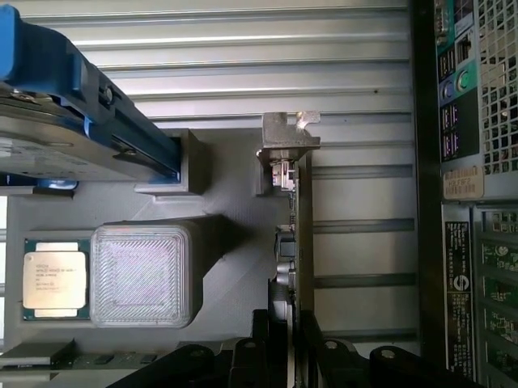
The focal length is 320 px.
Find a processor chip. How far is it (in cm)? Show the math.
Location: (54, 275)
Edge pixels: (54, 251), (54, 308)
Span in the image = 308 - 251 = 57 px
Real span ≈ 3.7 cm
Depth = focal length × real span / span in the image = 320 × 3.7 / 57 = 20.8 cm
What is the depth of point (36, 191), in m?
0.192
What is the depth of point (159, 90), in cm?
23.8
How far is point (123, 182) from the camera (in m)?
0.228
